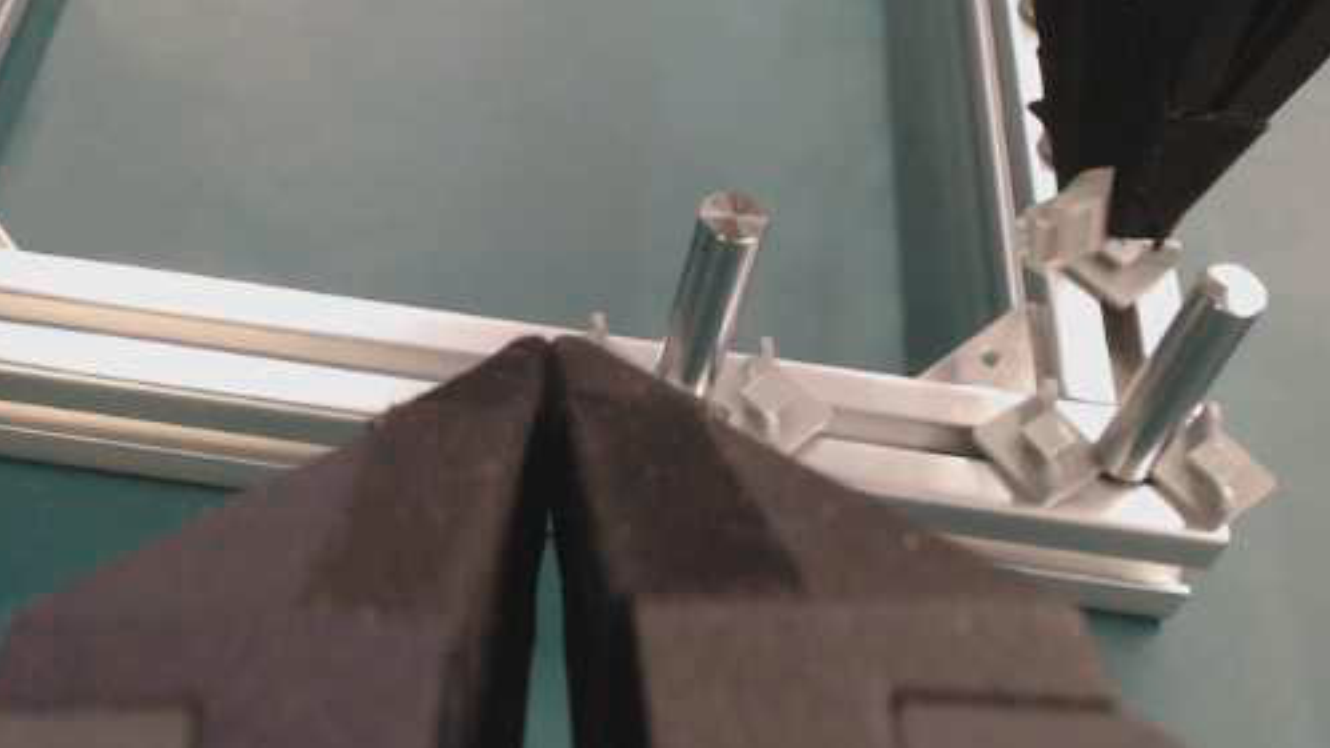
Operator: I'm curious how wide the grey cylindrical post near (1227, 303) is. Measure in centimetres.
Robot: About 1 cm
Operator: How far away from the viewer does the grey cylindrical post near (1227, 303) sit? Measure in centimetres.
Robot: About 29 cm
